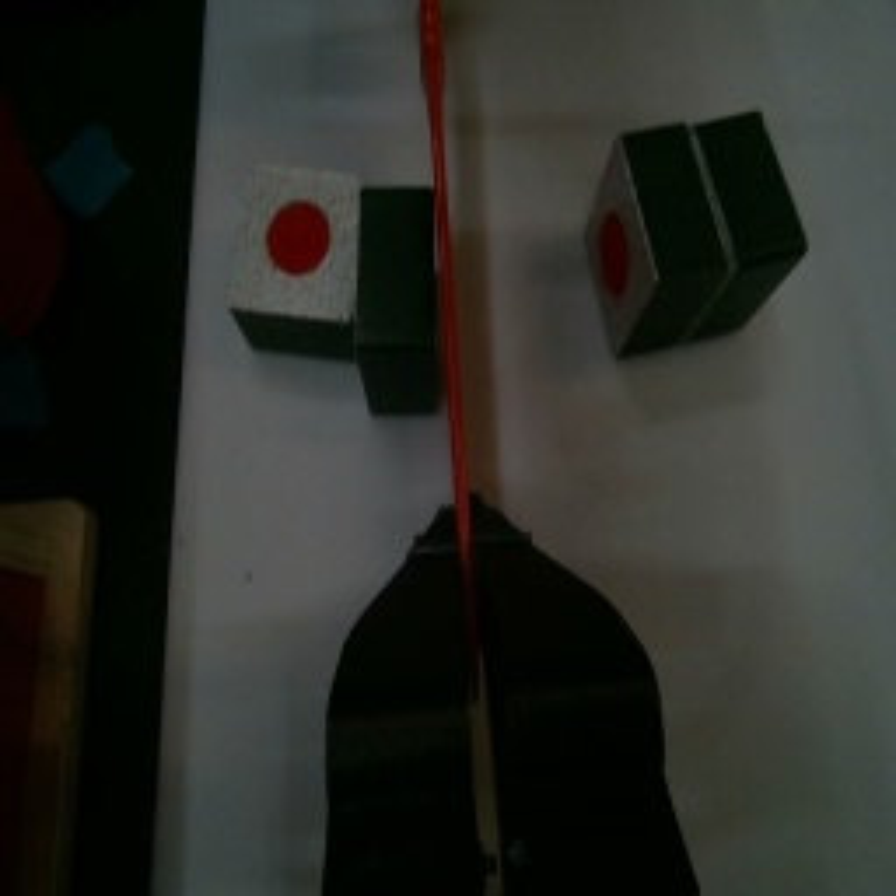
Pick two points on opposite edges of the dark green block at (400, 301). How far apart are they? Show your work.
Actual span ≈ 1.8 cm
Opposite edges: (358, 301), (435, 301)
Span in the image = 435 - 358 = 77 px
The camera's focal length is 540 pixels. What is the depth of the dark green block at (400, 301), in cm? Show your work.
Distance from the camera = focal length · actual span / span in the image = 540 · 1.8 / 77 = 12.6 cm
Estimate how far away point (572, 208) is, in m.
0.166
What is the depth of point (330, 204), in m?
0.141
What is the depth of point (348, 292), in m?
0.135
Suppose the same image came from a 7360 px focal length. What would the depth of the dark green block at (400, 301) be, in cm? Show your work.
Distance from the camera = focal length · actual span / span in the image = 7360 · 1.8 / 77 = 172.1 cm
